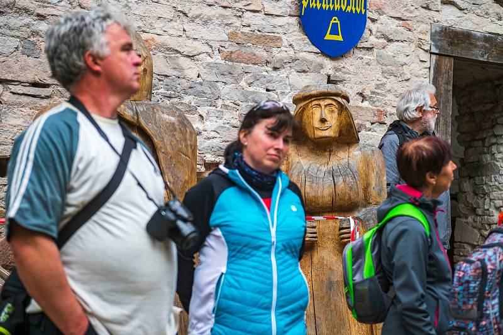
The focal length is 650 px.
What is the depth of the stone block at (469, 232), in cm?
815.6
